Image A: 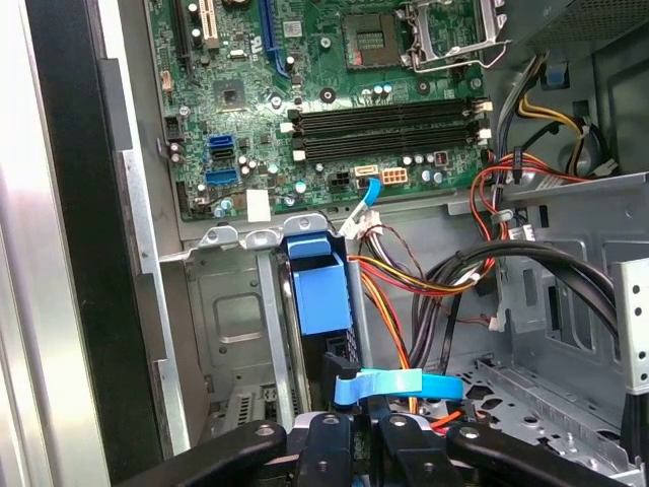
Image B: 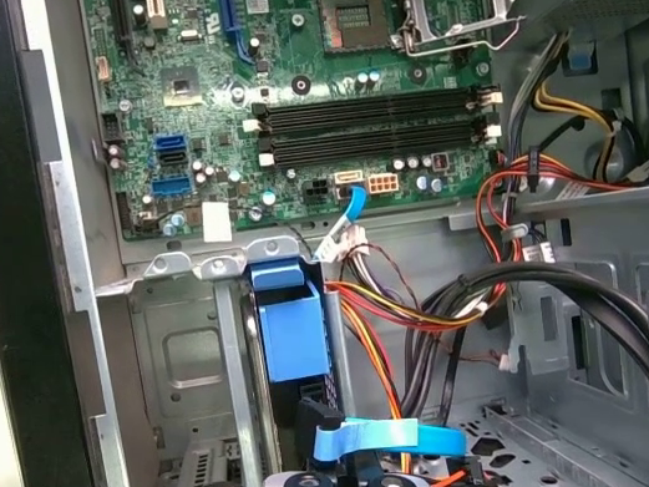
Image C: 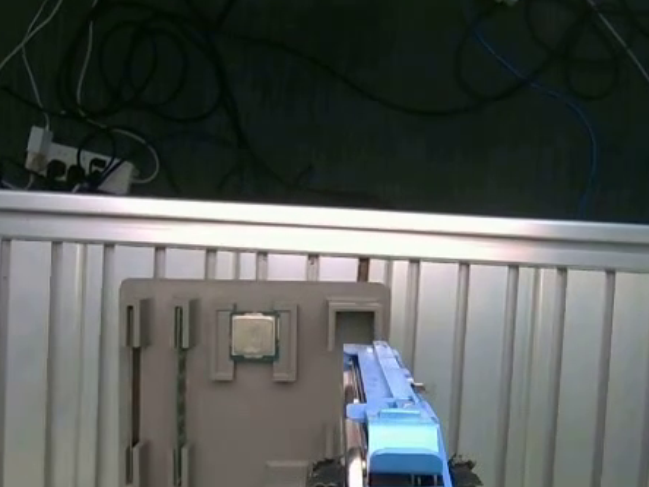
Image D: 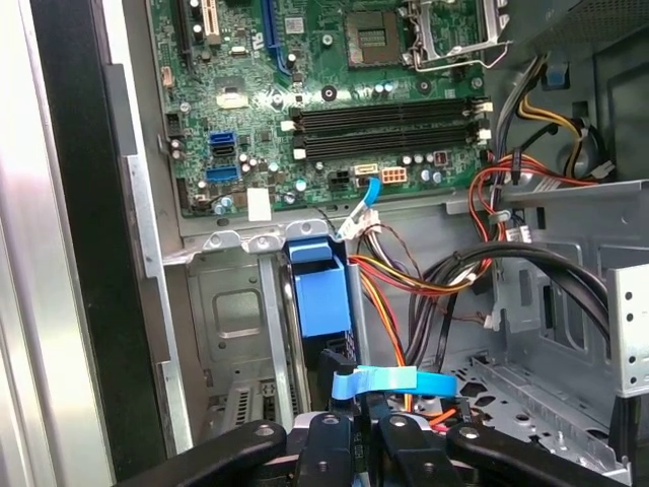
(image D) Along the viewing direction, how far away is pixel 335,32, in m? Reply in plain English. The camera is 0.305 m from pixel 335,32.
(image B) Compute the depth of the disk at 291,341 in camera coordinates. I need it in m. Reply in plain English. Approximately 0.166 m.
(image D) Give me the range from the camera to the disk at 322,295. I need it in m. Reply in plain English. The depth is 0.169 m.
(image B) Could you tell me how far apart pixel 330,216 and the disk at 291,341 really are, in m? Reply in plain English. Just about 0.163 m.
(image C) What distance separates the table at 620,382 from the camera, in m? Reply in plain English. About 0.445 m.
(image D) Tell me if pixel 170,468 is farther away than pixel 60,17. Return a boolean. false
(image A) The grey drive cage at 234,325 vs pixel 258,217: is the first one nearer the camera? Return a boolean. false
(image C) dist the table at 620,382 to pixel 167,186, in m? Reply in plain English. Roughly 1.045 m in a straight line.
